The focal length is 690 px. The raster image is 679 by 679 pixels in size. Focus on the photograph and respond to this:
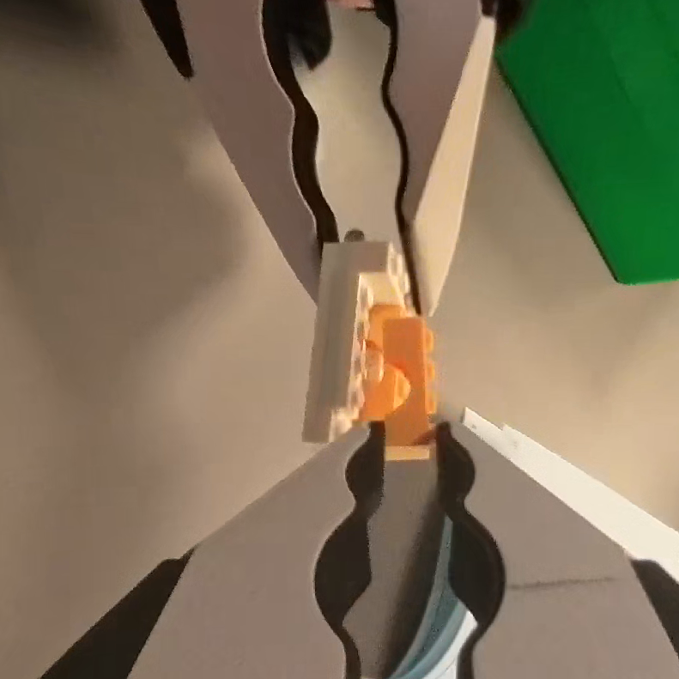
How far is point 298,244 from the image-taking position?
0.584ft

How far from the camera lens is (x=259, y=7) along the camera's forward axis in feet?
0.566

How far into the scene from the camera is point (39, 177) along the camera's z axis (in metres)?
0.224

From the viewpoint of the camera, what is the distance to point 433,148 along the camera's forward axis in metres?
0.166

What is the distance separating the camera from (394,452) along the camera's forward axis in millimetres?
157
